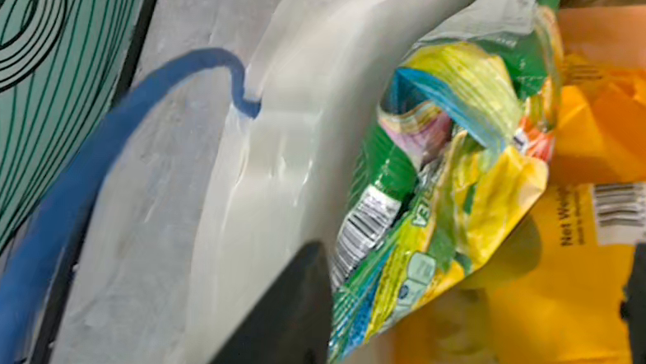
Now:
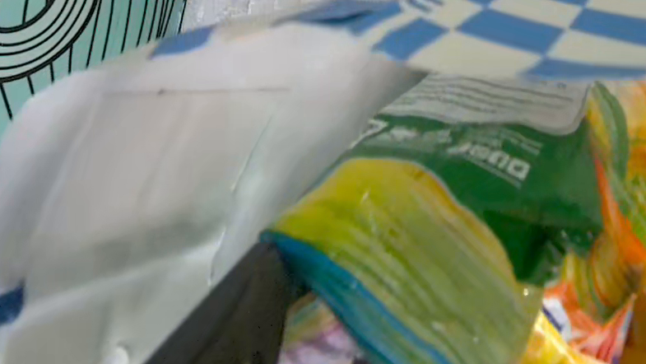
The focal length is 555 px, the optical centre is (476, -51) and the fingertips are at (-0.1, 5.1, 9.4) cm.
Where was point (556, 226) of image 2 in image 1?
[524, 80]
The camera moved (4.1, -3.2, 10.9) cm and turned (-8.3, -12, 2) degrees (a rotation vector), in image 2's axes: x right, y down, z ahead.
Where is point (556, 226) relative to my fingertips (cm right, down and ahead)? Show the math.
In image 1: (524, 80)
Lens distortion: small
With the camera's turn undone = (524, 80) rotated by (8.3, 12, -2) degrees = (646, -3)
Shift in y = -3 − 226 = -229 px
Pixels from centre = -3 − (-51) = 48 px
Depth = (focal length × move down − pixels from centre × move ahead) ÷ shift = (555 × (-3.2) − 48 × 10.9) ÷ (-229) = (-1776 − 523.2) ÷ (-229) = -2299.2 ÷ (-229) = 10.0 cm
Right of the camera ≈ 1.4 cm
Down from the camera ≈ 4.7 cm
Offset = (right, down, depth) − fingertips = (1.4, 4.7, 10.0) − (-0.1, 5.1, 9.4) = (1.5, -0.4, 0.6) cm
Between the fingers? maybe
